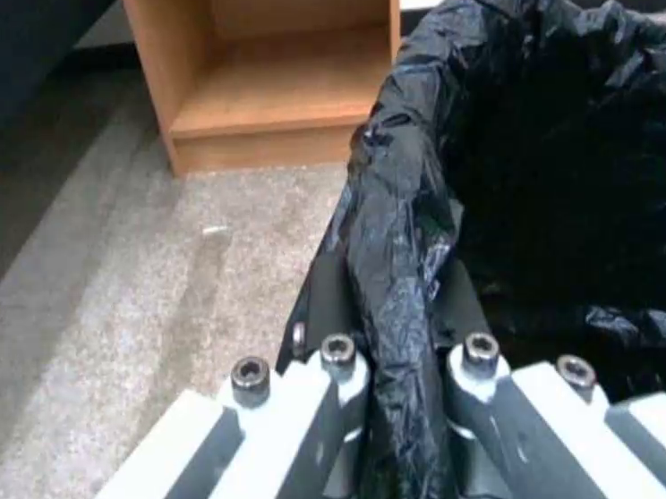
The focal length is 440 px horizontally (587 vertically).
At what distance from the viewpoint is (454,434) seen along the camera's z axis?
0.299ft

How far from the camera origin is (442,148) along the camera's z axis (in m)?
0.147

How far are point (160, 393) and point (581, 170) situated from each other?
469mm

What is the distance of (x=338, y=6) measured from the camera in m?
0.910

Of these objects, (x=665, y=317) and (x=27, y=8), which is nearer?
(x=665, y=317)

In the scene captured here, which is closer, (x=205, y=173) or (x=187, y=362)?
(x=187, y=362)

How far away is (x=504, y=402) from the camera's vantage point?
0.081 meters

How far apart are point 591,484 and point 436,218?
0.207 feet

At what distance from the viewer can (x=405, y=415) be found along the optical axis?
0.286 feet

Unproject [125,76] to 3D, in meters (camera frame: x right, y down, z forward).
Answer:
(-0.499, -0.313, 1.043)

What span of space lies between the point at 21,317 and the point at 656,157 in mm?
712

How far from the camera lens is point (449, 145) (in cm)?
15.6

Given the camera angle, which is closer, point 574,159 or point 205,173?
point 574,159

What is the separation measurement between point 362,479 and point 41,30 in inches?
26.97

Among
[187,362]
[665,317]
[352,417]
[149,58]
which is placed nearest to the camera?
[352,417]

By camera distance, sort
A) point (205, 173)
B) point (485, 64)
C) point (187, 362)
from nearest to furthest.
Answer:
point (485, 64) < point (187, 362) < point (205, 173)

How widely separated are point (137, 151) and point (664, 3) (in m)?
1.146

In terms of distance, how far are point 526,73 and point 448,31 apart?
0.039 metres

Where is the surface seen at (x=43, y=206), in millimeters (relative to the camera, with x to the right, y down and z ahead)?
(-502, -57, 751)

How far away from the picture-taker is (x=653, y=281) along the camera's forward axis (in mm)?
211

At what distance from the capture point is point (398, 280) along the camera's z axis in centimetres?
9.9

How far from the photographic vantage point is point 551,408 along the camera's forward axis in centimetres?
7.3

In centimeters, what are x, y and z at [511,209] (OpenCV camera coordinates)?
(8.3, -1.4, 20.0)
